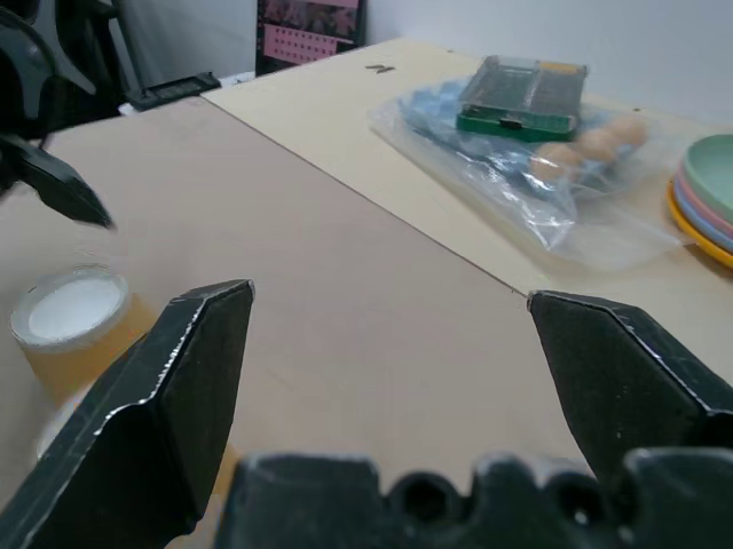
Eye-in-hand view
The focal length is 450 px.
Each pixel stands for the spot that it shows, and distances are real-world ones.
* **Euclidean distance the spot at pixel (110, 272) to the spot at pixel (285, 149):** 0.324 m.
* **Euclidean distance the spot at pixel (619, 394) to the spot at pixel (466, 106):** 0.443 m.
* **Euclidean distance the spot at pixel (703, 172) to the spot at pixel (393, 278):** 0.294 m.
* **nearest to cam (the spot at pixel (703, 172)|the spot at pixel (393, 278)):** The spot at pixel (393, 278).
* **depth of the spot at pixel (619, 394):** 0.071 m.
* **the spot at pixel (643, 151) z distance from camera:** 0.467 m.
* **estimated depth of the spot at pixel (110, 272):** 0.222 m.
